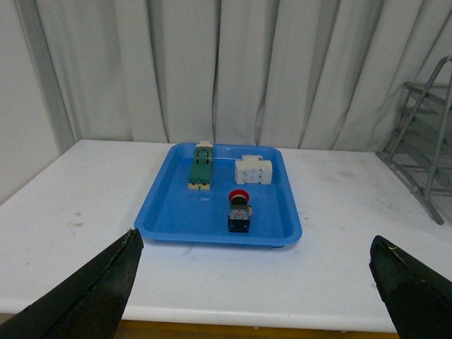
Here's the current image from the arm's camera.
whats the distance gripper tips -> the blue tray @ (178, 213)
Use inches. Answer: About 17.0 in from the blue tray @ (178, 213).
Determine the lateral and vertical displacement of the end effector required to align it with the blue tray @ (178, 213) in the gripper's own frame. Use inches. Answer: Move the gripper 3.8 in left and 10.0 in down.
